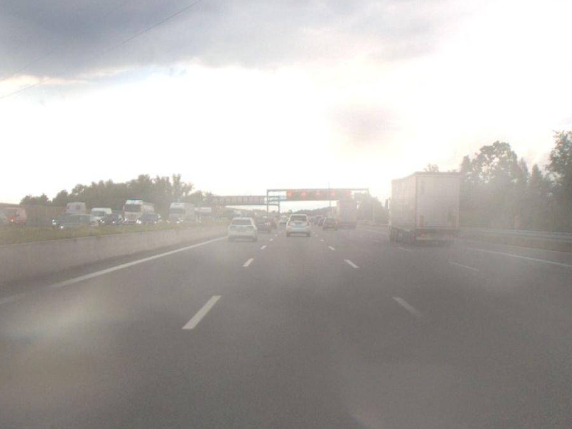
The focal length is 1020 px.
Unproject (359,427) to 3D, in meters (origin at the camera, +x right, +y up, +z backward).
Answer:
(0.54, -1.49, -7.49)

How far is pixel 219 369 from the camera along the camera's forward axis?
33.5 feet

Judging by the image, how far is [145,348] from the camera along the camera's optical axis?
11.8m

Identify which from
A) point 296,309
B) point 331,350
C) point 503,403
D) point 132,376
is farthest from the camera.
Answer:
point 296,309

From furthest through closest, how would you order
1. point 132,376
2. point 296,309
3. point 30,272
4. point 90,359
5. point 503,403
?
point 30,272, point 296,309, point 90,359, point 132,376, point 503,403

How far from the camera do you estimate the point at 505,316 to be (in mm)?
15988

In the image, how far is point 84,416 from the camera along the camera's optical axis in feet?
25.7

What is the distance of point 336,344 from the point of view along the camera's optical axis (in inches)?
477

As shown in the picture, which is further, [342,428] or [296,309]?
[296,309]

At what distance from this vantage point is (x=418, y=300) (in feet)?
62.0

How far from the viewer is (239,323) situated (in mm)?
14672

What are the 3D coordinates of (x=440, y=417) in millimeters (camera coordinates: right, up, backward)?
(1182, -1485, -7816)

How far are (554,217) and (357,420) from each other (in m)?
67.9

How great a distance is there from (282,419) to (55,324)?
25.1 feet

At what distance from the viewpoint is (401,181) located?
183ft

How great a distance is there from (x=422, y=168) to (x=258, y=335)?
43.0 meters

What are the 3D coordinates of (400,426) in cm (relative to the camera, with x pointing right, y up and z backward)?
(84, -149, -755)

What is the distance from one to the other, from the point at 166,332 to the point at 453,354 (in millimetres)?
4029

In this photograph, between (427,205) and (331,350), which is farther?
(427,205)

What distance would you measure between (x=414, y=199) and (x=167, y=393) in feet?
156

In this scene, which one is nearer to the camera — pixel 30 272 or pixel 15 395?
pixel 15 395

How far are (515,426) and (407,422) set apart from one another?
2.60ft

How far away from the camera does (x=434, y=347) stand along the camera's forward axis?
1215 cm
